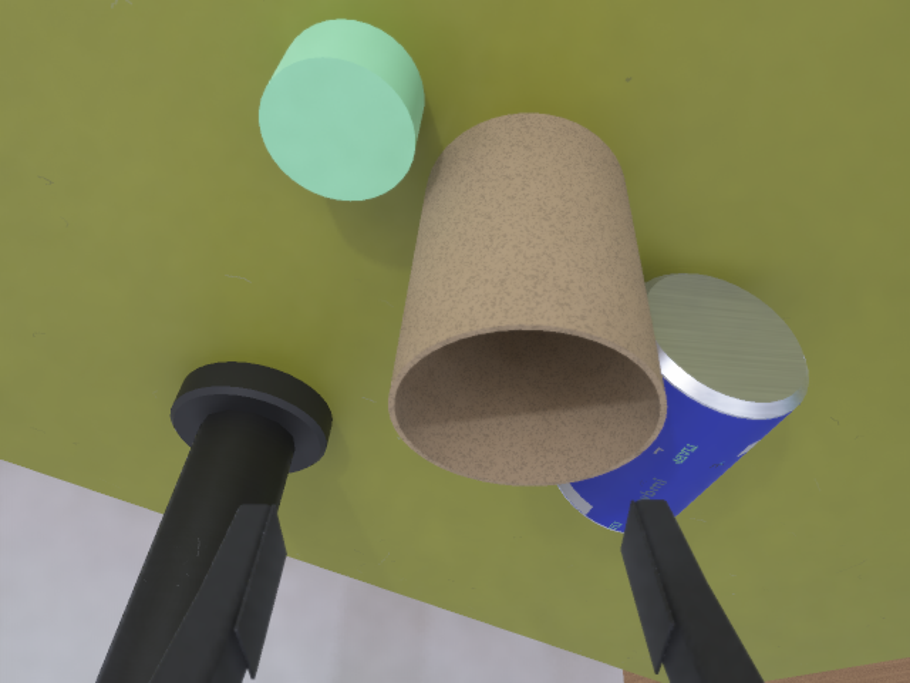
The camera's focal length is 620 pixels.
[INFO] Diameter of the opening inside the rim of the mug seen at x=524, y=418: 3 inches
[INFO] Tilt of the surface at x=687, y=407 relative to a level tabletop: 27°
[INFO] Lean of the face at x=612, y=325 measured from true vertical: 0°
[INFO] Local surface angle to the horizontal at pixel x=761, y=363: 90°
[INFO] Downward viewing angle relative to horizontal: 41°
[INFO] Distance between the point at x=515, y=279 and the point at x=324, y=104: 3 inches
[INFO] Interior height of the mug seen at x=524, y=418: 4 inches
